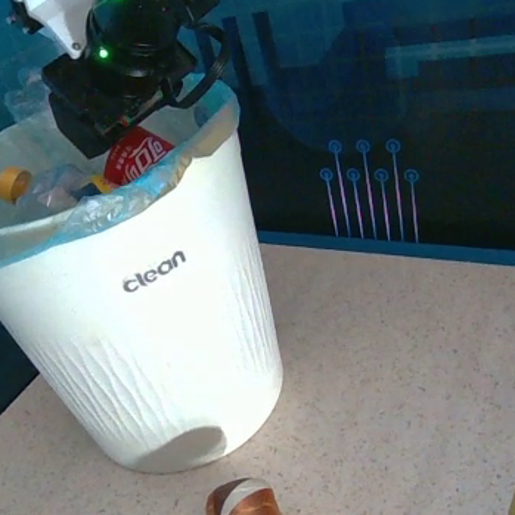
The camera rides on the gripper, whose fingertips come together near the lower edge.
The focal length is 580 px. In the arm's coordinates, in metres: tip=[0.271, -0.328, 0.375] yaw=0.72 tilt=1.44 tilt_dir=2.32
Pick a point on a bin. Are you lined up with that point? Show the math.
Bin: at (174, 335)
Going straight down, the gripper lands: below the picture
Offset right in the picture ≈ -0.090 m
Offset up in the picture ≈ 0.285 m
Picture right, in the arm's axes = (cos(yaw), sin(yaw)) = (cos(0.72), sin(0.72)) = (0.752, 0.659)
Picture up, in the arm's axes = (-sin(yaw), cos(yaw)) = (-0.659, 0.752)
Move = offset right × picture right + offset up × picture up = -0.090 × (0.752, 0.659) + 0.285 × (-0.659, 0.752) = (-0.255, 0.155) m
Goal = tip + move = (0.271, -0.328) + (-0.255, 0.155) = (0.016, -0.173) m
Length of the move = √((-0.255)² + 0.155²) = 0.298 m
Lined up (within 0.02 m)? 0.298 ≥ 0.02, so no
